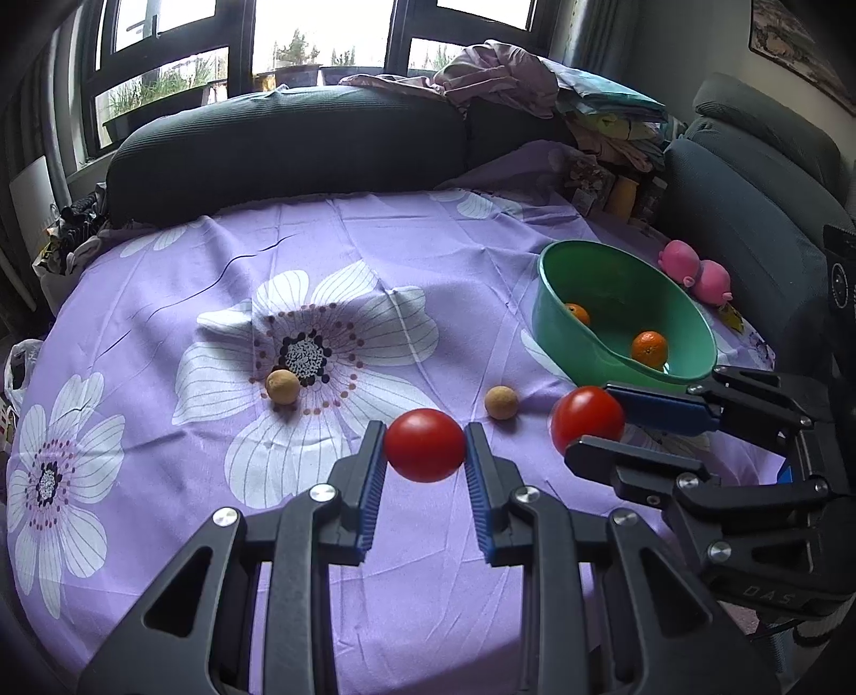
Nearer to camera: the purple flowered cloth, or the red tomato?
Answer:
The red tomato.
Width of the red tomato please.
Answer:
Approximately 2.8 centimeters.
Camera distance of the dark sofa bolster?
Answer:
Approximately 46.3 centimeters.
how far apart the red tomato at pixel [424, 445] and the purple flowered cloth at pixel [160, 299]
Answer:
Approximately 37.6 centimeters.
